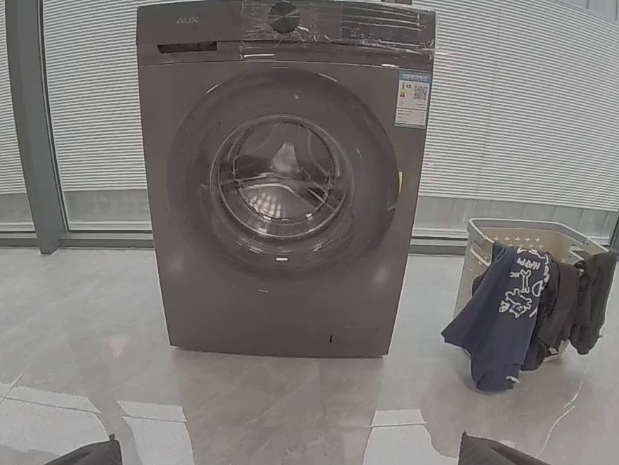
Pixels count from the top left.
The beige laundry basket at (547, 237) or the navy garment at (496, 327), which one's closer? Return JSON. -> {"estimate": "navy garment"}
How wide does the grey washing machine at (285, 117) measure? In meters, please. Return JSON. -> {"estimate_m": 0.582}
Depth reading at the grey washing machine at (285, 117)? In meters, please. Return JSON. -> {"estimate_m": 0.694}
